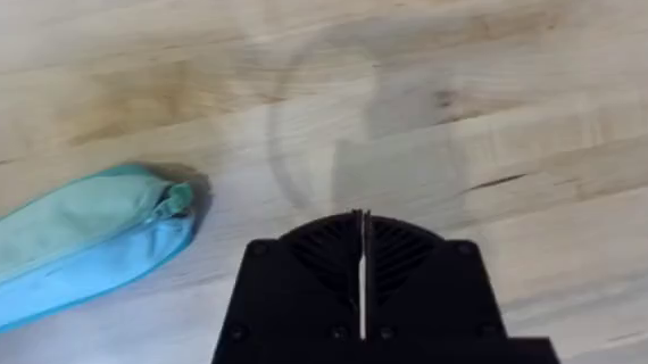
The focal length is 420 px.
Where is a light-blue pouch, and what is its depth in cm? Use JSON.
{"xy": [97, 232], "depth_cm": 26.9}
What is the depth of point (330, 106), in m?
0.335
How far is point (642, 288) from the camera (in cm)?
38.9
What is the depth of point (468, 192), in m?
0.359
